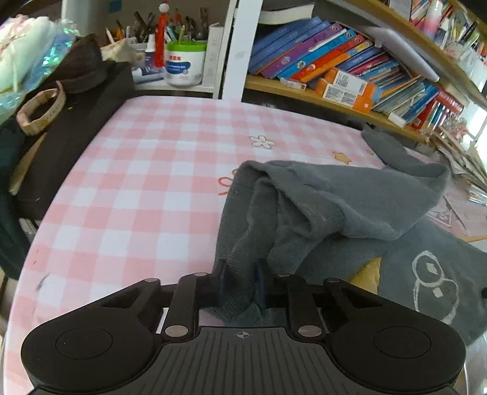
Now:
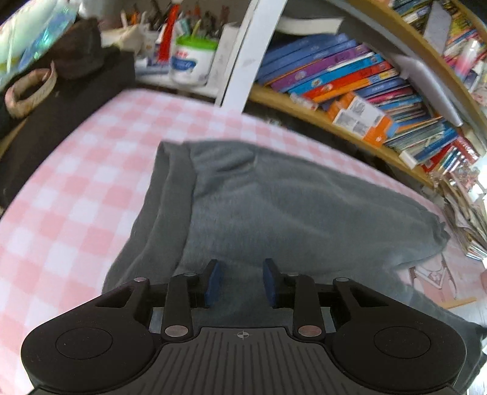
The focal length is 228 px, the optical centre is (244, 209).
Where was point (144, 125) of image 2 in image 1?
[159, 124]
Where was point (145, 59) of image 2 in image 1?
[139, 69]
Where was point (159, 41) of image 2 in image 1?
[150, 50]
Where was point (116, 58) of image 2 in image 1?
[115, 70]
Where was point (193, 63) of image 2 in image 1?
[188, 64]
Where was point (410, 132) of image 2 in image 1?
[394, 95]
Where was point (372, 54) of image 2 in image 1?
[346, 30]
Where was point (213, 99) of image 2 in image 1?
[210, 94]
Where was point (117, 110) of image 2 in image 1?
[129, 115]
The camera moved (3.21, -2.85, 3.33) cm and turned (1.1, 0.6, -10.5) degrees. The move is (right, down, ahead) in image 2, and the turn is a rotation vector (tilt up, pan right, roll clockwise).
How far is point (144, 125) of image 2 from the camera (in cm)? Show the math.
Same point in image 1: (159, 124)
Lens distortion: too large to triangulate
Estimated depth ≈ 27.7 cm
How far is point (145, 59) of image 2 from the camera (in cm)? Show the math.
Same point in image 1: (139, 69)
Lens distortion: too large to triangulate
Estimated depth ≈ 39.7 cm
